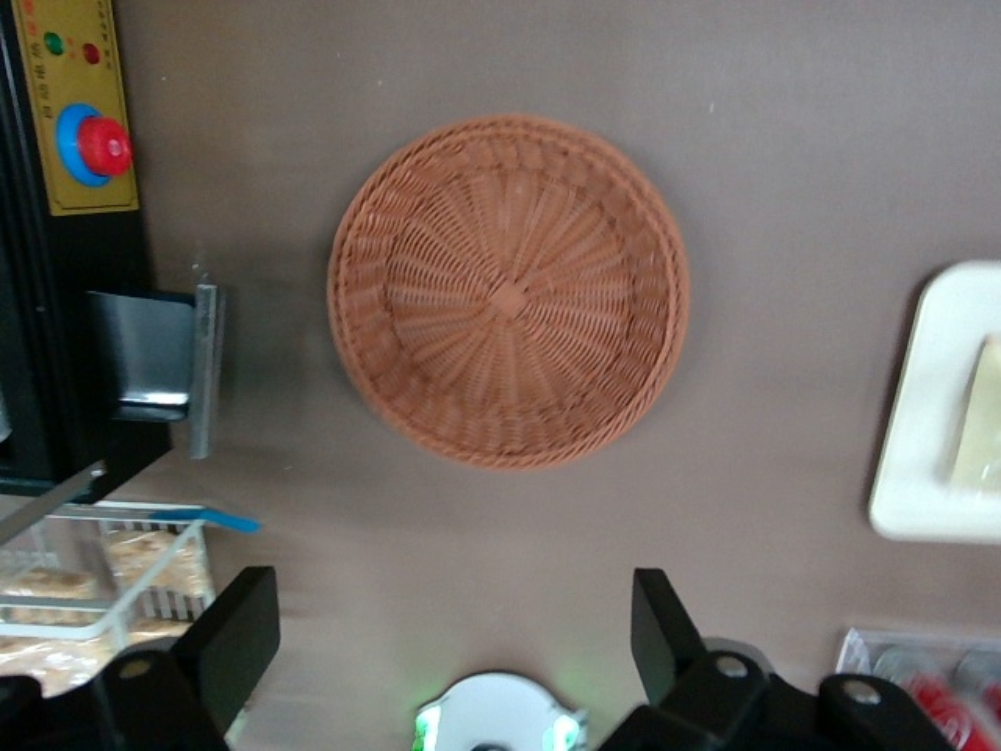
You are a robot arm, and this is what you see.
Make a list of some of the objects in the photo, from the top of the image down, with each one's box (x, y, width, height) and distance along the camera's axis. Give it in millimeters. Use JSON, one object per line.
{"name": "black machine", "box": [0, 0, 219, 501], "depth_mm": 496}
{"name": "round wicker basket", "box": [327, 116, 363, 353], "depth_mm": 532}
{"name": "white rectangular tray", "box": [870, 261, 131, 282], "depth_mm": 585}
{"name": "packaged bread", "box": [103, 530, 107, 68], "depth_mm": 655}
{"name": "packaged bread", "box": [128, 618, 63, 27], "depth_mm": 671}
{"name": "clear plastic container", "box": [837, 629, 164, 122], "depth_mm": 635}
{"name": "red soda can", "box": [874, 648, 127, 103], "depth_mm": 641}

